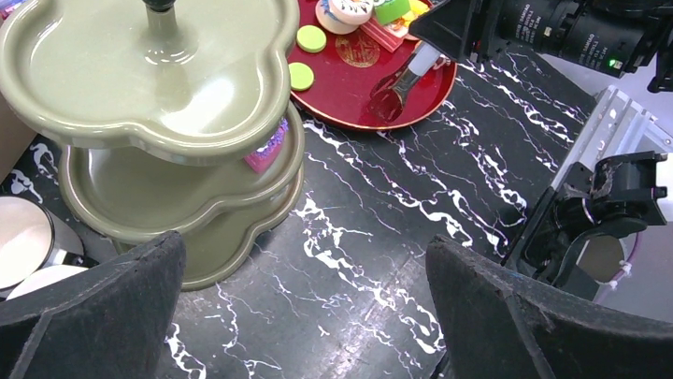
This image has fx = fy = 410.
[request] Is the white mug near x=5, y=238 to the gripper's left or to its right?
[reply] left
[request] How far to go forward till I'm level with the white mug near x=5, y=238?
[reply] 0.120 m
